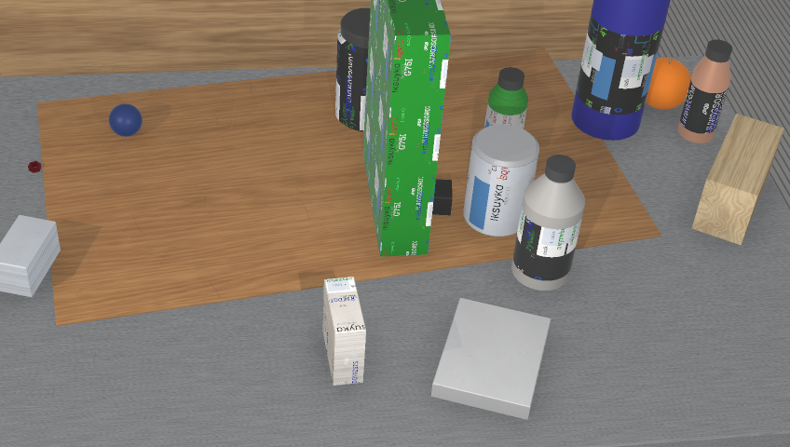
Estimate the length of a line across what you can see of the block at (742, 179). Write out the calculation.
True size ≈ 5.9 cm
Edge pixels: (711, 168), (762, 187)
Size in pixels = √((762 - 711)² + (187 - 168)²) = 54 px
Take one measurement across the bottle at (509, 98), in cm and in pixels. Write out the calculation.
True size ≈ 4.5 cm
Edge pixels: (489, 96), (527, 101)
Size in pixels = √((527 - 489)² + (101 - 96)²) = 38 px
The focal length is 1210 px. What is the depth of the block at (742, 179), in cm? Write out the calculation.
Depth = focal length · true size / size in pixels = 1210 · 5.9 / 54 = 132.2 cm
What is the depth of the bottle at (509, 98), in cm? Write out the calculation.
Depth = focal length · true size / size in pixels = 1210 · 4.5 / 38 = 143.3 cm
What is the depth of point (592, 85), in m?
1.476
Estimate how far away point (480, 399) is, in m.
1.177
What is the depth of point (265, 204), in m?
1.388
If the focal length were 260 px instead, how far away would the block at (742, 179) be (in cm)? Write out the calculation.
Depth = focal length · true size / size in pixels = 260 · 5.9 / 54 = 28.4 cm
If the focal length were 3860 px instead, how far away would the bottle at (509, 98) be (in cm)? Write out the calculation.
Depth = focal length · true size / size in pixels = 3860 · 4.5 / 38 = 457.1 cm
